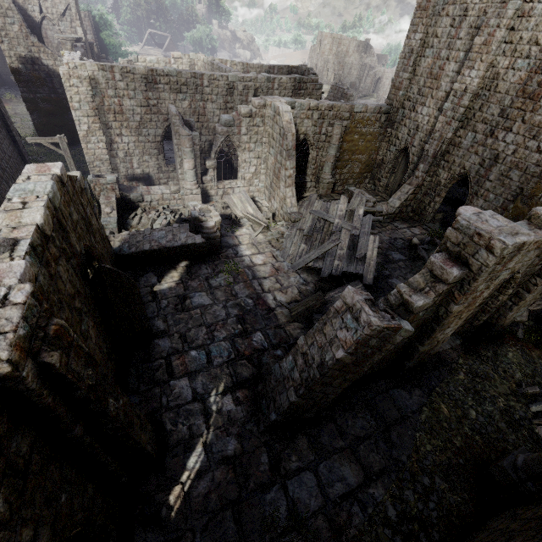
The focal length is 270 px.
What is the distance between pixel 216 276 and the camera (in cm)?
1294

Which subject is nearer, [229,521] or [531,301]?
[229,521]

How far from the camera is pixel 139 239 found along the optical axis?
12.7 meters

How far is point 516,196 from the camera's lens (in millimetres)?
14062

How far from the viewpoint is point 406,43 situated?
694 inches

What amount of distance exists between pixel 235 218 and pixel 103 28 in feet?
174

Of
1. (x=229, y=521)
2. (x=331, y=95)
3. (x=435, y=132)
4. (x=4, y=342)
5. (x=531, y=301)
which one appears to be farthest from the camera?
(x=331, y=95)

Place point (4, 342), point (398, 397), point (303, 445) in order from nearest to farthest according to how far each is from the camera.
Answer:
point (4, 342), point (303, 445), point (398, 397)

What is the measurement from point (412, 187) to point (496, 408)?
13.8 m

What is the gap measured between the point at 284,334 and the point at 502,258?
7.22 m

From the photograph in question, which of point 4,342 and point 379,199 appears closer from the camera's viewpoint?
point 4,342

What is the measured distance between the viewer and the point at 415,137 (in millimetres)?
18625

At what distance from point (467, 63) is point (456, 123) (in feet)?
9.43

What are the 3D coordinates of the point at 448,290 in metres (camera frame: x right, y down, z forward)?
(4.80, 0.54, 7.33)

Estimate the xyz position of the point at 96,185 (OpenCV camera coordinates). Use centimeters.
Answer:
(-960, -470, 1495)

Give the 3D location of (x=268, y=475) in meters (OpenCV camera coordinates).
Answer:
(-0.08, 5.52, 7.31)

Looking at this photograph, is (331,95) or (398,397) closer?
(398,397)

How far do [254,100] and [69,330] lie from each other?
16.0 m

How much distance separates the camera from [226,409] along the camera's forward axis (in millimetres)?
8445

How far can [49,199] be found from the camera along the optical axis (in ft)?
18.6

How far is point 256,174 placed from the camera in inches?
730

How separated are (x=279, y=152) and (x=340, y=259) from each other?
737 centimetres

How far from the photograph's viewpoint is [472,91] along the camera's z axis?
48.0 feet
